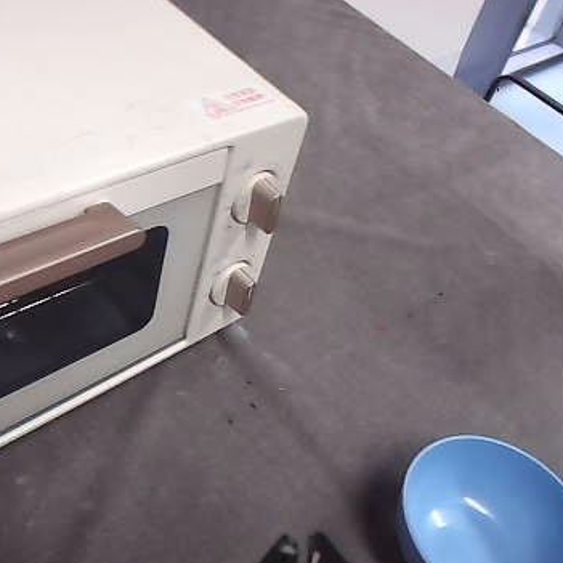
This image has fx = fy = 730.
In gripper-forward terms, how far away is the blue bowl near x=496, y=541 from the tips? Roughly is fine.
33 centimeters
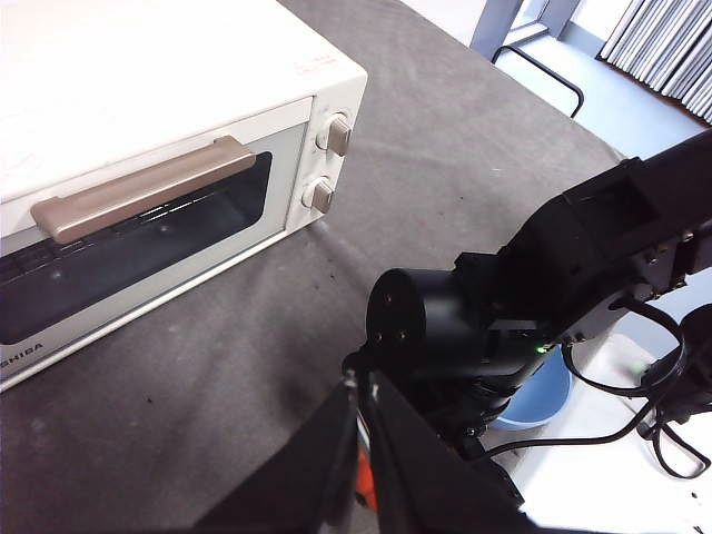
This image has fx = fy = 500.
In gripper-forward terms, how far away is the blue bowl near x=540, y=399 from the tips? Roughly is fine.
29 centimeters
